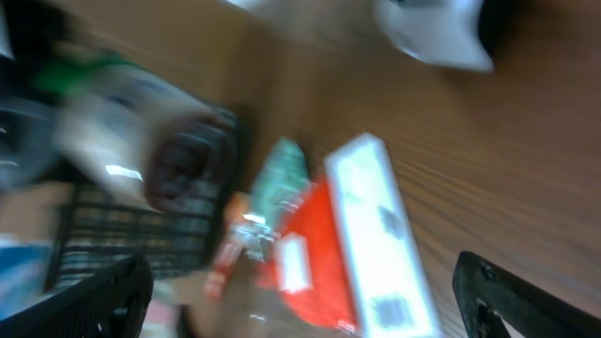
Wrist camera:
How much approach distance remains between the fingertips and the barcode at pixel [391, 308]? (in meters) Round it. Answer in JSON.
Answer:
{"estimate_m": 0.11}
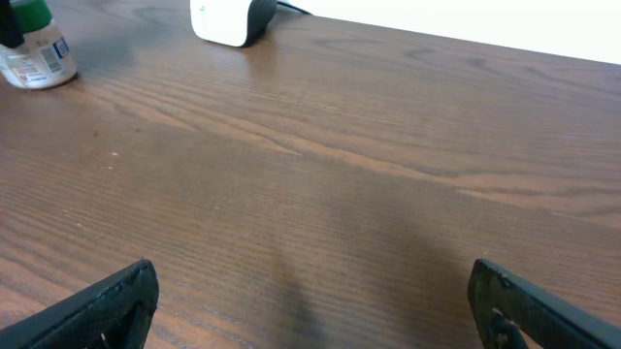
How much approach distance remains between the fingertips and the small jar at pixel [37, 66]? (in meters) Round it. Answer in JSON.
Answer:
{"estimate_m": 0.28}
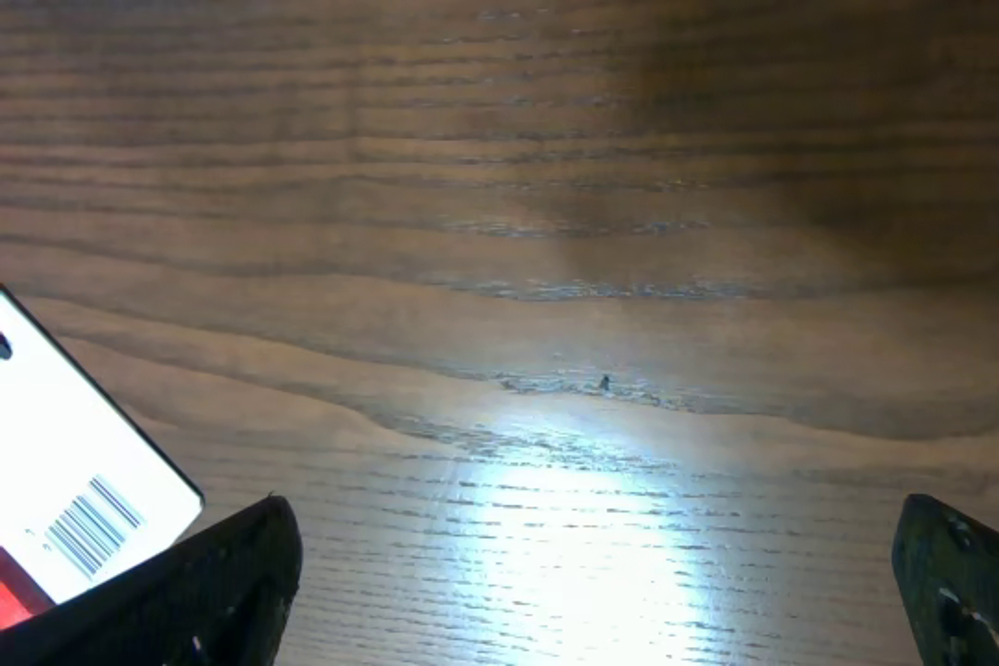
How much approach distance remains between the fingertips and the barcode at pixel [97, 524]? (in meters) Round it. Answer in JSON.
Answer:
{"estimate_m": 0.08}
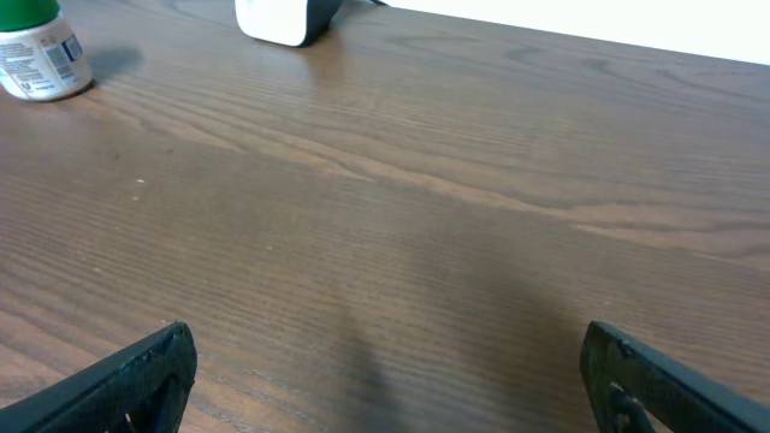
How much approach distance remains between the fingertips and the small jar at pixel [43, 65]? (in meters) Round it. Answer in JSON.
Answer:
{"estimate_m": 0.28}
